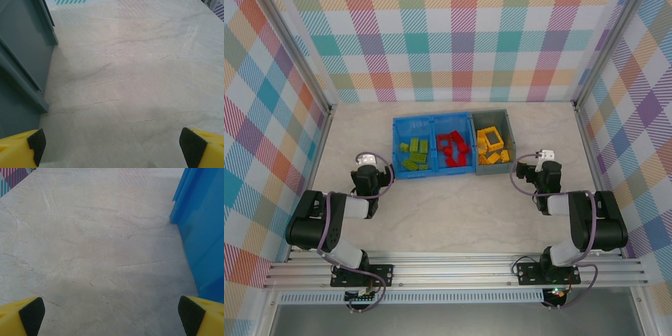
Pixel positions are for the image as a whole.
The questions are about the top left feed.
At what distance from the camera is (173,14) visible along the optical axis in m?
0.315

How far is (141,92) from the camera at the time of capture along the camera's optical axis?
18.7 cm

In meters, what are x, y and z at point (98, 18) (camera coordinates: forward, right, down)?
(0.319, -0.028, -0.154)

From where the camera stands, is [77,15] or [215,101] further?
[77,15]

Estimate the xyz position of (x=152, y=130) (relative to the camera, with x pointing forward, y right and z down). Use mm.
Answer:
(155, 47, 52)

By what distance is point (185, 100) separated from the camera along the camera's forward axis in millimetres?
177

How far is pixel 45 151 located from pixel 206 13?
40.7 cm

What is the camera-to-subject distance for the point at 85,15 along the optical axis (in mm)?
330

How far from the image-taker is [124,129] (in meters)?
0.157

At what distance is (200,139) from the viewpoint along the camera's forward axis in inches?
2.89

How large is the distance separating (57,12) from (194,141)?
1.270ft

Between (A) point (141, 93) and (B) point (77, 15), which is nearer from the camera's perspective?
(A) point (141, 93)

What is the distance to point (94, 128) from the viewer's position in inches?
6.29

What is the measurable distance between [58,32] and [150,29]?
0.626 feet

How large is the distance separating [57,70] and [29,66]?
0.067 metres

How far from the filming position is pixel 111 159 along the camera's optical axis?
0.139 metres

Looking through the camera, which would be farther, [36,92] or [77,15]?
[77,15]
